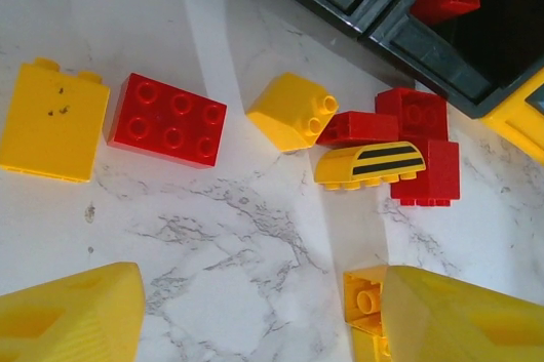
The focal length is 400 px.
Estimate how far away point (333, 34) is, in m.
0.261
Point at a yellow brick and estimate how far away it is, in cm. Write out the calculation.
Location: (40, 120)
Edge pixels: (41, 176), (65, 74)
Span in the image = sqrt((65 - 41)^2 + (176 - 74)^2) = 105 px
Actual span: about 3.9 cm
Depth = focal length * actual span / span in the image = 400 * 3.9 / 105 = 14.9 cm
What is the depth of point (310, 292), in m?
0.238
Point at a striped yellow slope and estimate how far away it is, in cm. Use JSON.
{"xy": [367, 162], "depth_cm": 22.5}
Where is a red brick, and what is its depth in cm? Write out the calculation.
Location: (167, 119)
Edge pixels: (116, 107), (221, 135)
Span in the image = sqrt((221 - 116)^2 + (135 - 107)^2) = 109 px
Actual span: about 4.9 cm
Depth = focal length * actual span / span in the image = 400 * 4.9 / 109 = 18.0 cm
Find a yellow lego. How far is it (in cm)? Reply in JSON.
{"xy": [367, 326], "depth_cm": 23.5}
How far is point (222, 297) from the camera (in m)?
0.210
